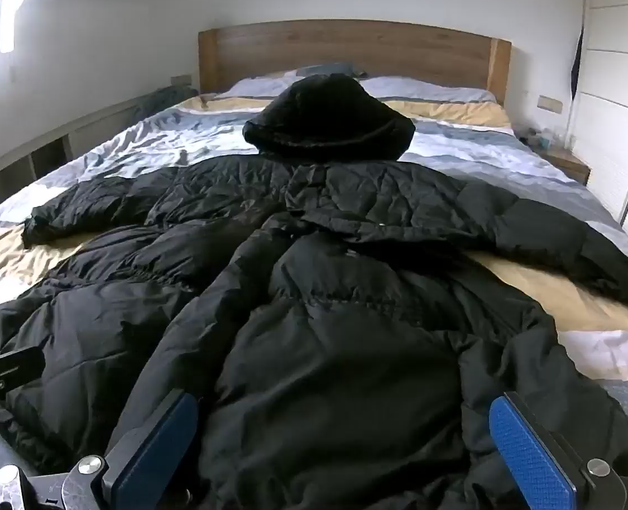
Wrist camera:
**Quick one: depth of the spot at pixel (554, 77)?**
About 1.52 m.

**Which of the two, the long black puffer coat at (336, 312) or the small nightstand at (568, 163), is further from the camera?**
The small nightstand.

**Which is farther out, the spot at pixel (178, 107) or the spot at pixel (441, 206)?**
The spot at pixel (178, 107).

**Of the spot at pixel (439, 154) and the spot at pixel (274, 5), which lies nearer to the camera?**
The spot at pixel (439, 154).

